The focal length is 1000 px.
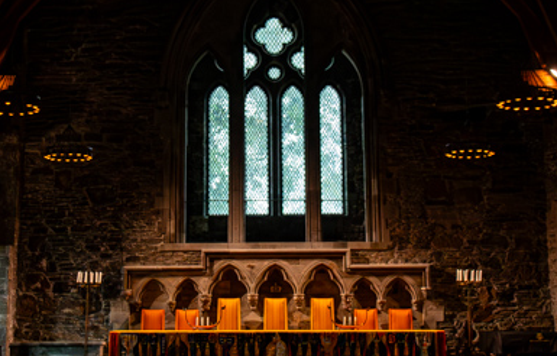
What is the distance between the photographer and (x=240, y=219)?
55.1ft

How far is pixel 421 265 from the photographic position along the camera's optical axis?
53.3 ft

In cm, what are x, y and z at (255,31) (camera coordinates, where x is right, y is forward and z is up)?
(-41, 1745, 258)

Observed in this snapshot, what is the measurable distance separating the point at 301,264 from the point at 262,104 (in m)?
2.89

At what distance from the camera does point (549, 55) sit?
589 inches

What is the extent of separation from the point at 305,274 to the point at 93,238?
11.7 ft

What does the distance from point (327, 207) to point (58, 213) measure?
14.8ft

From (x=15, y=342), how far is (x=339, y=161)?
611 centimetres

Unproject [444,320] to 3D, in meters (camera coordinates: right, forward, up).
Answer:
(2.68, 16.20, -2.29)

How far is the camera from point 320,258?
53.8 feet

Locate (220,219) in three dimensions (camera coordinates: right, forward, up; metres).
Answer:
(-0.98, 17.00, -0.70)

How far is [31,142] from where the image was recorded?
660 inches

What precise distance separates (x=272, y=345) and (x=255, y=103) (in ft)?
14.4

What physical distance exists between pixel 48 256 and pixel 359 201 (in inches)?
207

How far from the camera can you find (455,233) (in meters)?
16.5

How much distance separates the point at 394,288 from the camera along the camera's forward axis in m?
16.3

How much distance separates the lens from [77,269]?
1643 cm

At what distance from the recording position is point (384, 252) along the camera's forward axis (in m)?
16.4
